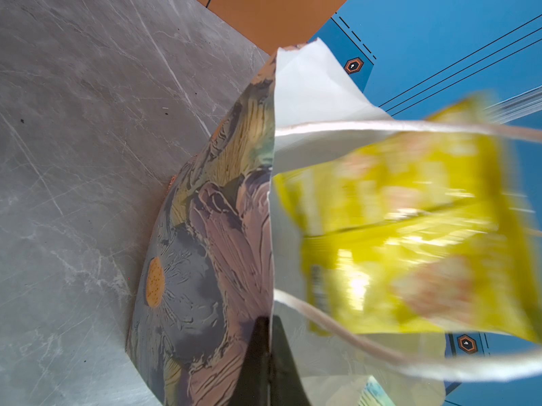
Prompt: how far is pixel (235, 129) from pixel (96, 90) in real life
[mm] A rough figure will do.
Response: 295 mm.

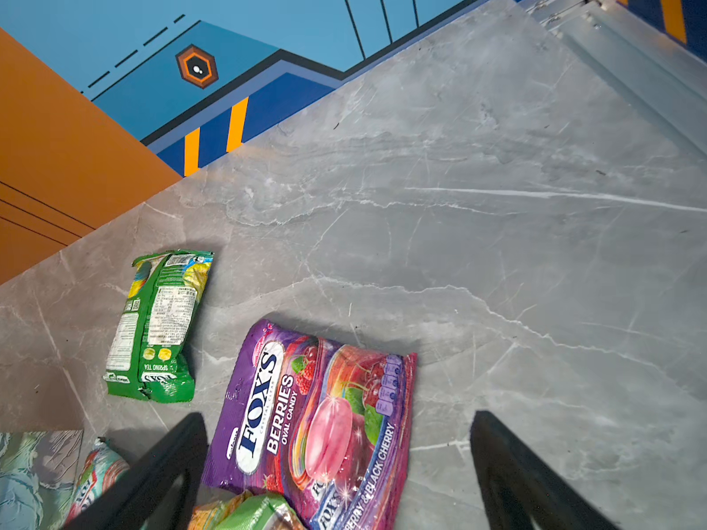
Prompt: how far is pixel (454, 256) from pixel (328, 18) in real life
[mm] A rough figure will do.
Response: 296 mm.

